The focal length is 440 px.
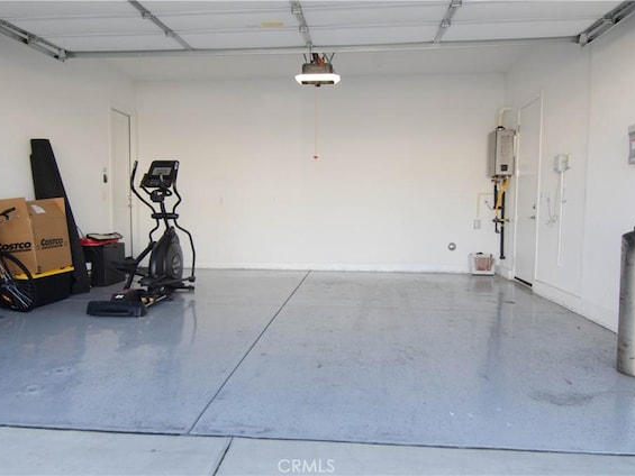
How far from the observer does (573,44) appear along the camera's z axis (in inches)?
184

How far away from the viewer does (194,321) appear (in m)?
4.24

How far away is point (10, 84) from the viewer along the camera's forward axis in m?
4.87

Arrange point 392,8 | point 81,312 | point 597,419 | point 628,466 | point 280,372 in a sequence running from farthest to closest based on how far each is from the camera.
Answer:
point 81,312
point 392,8
point 280,372
point 597,419
point 628,466

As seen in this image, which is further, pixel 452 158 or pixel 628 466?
pixel 452 158

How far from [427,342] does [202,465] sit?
221cm

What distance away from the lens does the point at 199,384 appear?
110 inches

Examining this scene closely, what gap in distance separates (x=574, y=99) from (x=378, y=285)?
124 inches

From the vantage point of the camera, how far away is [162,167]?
510 centimetres

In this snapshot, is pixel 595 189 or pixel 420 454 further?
pixel 595 189

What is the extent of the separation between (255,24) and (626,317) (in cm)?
386

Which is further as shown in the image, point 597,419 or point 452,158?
point 452,158

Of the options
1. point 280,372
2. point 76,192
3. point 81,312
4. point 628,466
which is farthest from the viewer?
point 76,192

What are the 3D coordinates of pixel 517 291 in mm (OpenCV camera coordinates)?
(2547, 680, 5681)

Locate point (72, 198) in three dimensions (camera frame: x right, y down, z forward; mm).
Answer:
(-3270, -532, 5913)

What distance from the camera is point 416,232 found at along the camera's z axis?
714 cm

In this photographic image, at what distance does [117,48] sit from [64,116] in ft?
4.54

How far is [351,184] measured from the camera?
7.21m

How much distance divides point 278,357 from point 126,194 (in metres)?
5.17

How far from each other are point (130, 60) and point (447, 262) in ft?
18.5

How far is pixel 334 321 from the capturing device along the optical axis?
14.0 feet

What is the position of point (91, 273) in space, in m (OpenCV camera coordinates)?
(-2.99, 0.47, 5.87)

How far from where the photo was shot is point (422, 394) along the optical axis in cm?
267
